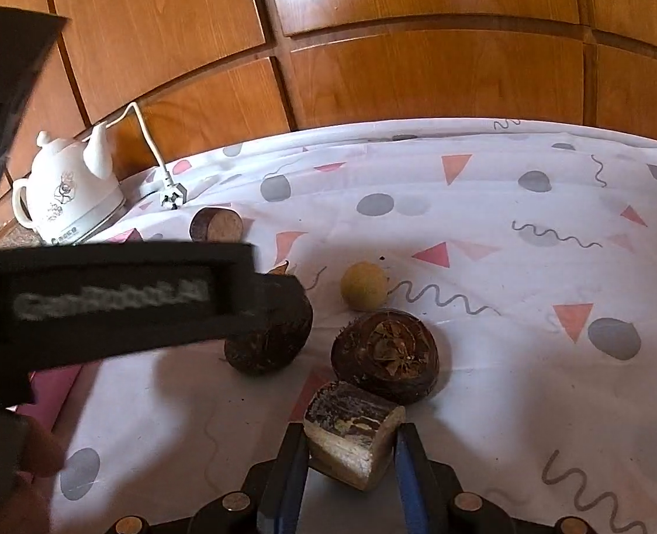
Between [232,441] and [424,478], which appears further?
[232,441]

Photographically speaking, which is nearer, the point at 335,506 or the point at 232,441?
the point at 335,506

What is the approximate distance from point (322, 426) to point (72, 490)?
0.14 meters

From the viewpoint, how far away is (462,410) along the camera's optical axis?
4.94 inches

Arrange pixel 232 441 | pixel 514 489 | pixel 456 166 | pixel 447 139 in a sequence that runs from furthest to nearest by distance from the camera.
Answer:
pixel 447 139 > pixel 456 166 > pixel 232 441 > pixel 514 489

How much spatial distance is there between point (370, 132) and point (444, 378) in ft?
1.13

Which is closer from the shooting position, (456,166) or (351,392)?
(351,392)

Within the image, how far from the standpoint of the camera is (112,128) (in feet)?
1.67

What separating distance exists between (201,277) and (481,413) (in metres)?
0.11

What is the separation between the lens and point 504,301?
17.2cm

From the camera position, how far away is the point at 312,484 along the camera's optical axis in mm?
111

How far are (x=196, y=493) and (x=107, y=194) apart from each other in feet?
1.59

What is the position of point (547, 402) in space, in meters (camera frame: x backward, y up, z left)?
(-0.118, -0.051, -0.088)

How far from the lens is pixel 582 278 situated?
0.17 metres

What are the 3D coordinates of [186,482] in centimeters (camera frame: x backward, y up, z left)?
(-11.9, -8.4, 6.0)

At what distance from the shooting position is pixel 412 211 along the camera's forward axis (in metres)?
0.27

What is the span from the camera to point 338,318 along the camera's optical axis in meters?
0.19

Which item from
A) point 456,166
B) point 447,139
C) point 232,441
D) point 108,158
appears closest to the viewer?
point 232,441

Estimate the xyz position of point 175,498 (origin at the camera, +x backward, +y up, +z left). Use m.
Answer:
(-0.113, -0.089, 0.064)

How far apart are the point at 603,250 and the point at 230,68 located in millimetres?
473

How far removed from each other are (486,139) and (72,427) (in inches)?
17.38

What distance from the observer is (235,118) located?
47.1 cm

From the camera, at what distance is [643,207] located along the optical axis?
0.722ft
